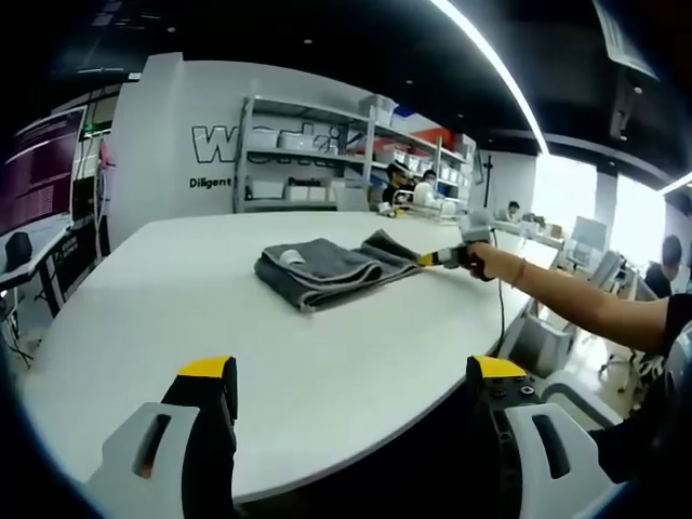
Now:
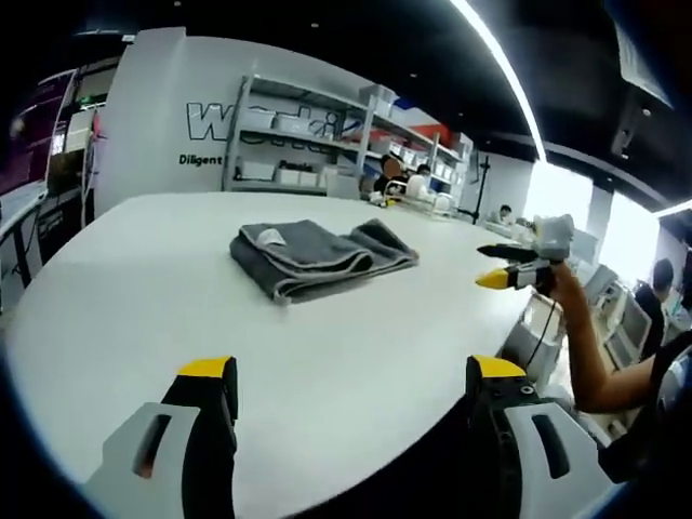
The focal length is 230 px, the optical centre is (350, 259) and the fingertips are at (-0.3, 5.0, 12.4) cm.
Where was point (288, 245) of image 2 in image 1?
[307, 262]
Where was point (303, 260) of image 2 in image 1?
[322, 274]
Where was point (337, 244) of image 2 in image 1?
[350, 258]
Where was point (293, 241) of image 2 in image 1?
[311, 259]
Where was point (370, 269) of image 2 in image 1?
[381, 278]
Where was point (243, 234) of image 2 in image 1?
[266, 255]
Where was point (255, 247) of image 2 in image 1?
[279, 266]
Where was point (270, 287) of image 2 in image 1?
[296, 299]
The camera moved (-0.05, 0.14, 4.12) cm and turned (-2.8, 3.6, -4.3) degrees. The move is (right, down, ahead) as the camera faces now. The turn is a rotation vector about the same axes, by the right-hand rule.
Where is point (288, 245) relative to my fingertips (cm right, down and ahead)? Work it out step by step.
Same point in image 1: (307, 262)
Lens distortion: small
With the camera's turn undone = (307, 262) rotated by (2.8, -3.6, 4.3) degrees = (292, 247)
Disparity in x = 292 - 288 = 4 px, too small to triangulate
Depth ≈ 32.1 cm
Right of the camera ≈ -8.8 cm
Down from the camera ≈ -2.1 cm
Offset = (right, down, depth) - fingertips = (-8.8, -2.1, 32.1) - (-0.3, 5.0, 12.4) = (-8.5, -7.1, 19.7) cm
Between the fingers? no
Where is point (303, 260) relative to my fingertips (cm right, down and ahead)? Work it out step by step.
Same point in image 1: (322, 274)
Lens distortion: small
With the camera's turn undone = (322, 274) rotated by (2.8, -3.6, 4.3) degrees = (307, 260)
Disparity in x = 307 - 303 = 4 px, too small to triangulate
Depth ≈ 28.4 cm
Right of the camera ≈ -5.9 cm
Down from the camera ≈ 0.0 cm
Offset = (right, down, depth) - fingertips = (-5.9, 0.0, 28.4) - (-0.3, 5.0, 12.4) = (-5.6, -5.0, 16.0) cm
Between the fingers? no
